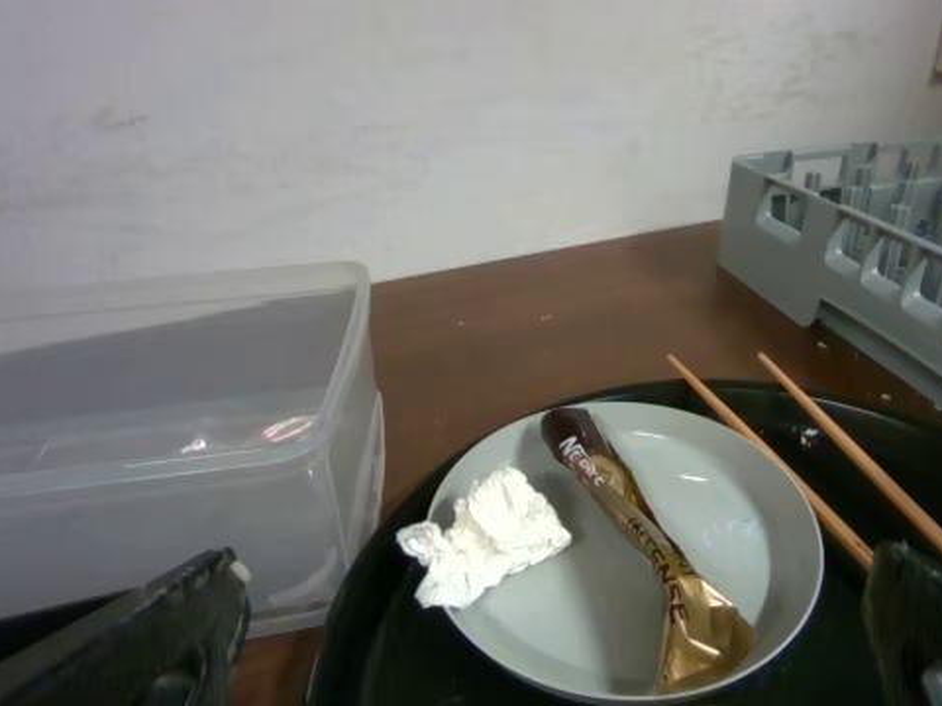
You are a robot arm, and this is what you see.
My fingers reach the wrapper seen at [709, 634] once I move 6 cm right, 13 cm down and 10 cm forward.
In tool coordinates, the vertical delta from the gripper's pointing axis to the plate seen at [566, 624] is 16 cm down.
